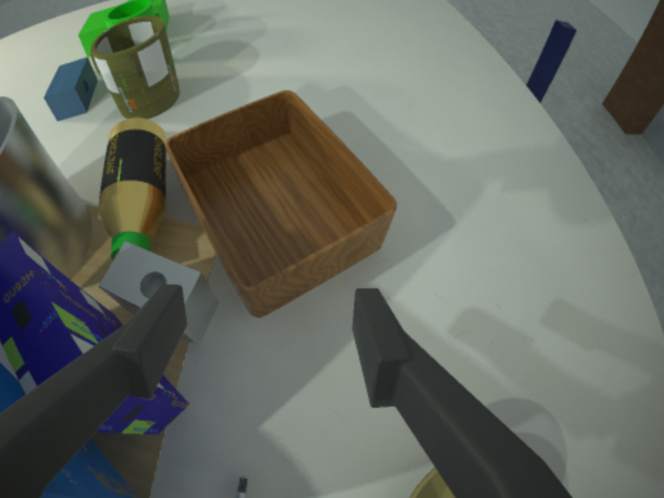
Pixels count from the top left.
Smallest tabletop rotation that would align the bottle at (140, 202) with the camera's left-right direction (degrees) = 75
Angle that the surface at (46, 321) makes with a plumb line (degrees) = 90
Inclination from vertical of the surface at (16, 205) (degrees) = 0
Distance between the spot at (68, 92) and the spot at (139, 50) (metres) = 0.127
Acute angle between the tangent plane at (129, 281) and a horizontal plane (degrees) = 0
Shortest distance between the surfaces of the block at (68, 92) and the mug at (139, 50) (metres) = 0.021
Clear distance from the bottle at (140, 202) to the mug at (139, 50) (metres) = 0.063
